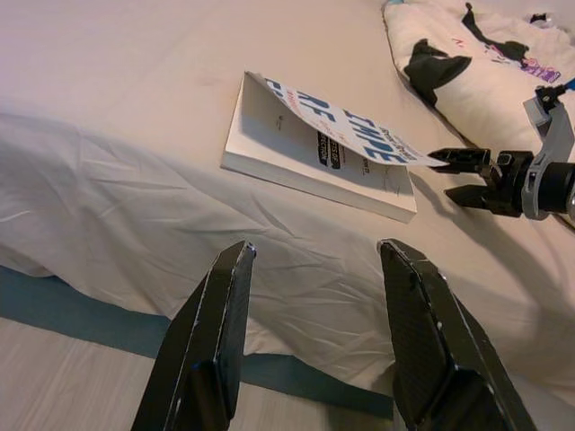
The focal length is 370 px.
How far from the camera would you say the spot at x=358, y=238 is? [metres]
0.321 m
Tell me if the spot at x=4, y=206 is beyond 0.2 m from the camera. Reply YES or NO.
YES
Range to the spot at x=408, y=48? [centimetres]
66.0 cm
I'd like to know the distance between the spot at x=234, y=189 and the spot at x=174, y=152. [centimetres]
5.9 cm
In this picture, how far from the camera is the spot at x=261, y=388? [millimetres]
638 mm
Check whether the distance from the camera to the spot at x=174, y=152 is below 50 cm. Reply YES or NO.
YES
